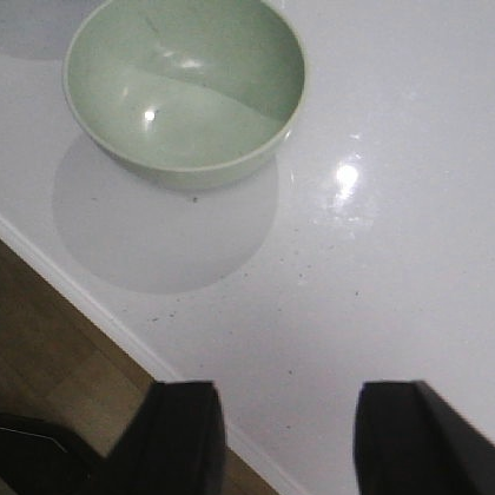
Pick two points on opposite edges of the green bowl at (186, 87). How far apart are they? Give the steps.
Actual span ≈ 12.6 cm
Opposite edges: (66, 94), (302, 94)
Span in pixels = 302 − 66 = 236 px
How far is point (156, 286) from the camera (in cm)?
33.3
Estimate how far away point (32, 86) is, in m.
0.382
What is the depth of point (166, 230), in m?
0.347
